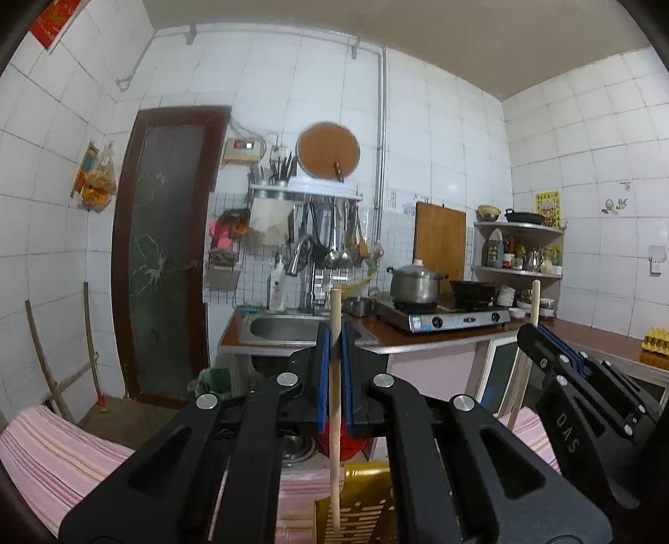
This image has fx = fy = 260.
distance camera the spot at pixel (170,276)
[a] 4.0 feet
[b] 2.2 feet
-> a
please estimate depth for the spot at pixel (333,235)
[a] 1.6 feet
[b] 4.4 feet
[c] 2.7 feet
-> b
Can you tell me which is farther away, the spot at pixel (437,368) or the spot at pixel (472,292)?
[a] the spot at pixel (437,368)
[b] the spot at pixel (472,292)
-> b
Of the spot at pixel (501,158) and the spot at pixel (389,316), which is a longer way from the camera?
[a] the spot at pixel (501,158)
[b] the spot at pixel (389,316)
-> a
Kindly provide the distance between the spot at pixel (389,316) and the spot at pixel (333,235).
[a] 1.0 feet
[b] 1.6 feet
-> b
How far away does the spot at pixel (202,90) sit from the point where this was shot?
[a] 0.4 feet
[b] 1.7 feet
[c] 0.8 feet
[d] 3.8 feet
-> d
